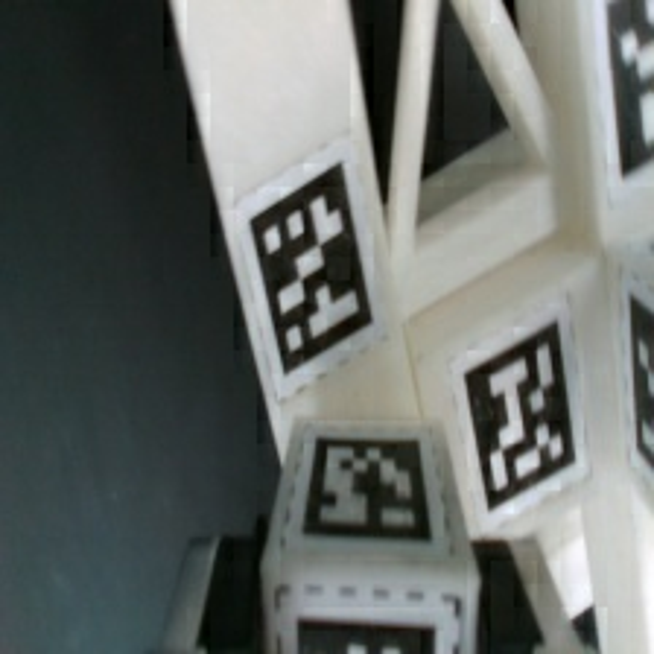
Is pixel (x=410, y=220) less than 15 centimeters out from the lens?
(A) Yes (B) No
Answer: (A)
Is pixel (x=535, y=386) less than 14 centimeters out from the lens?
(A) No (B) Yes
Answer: (B)
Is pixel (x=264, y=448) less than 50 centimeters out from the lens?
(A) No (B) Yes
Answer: (B)
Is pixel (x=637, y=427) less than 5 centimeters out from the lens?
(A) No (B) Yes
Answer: (A)
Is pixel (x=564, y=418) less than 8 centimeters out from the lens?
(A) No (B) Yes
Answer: (A)
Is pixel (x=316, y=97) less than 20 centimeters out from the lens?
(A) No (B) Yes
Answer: (B)
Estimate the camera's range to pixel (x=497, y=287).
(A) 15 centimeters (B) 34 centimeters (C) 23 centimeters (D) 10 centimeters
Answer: (D)
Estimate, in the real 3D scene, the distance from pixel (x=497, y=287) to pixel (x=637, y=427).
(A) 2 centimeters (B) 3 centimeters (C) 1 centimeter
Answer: (B)
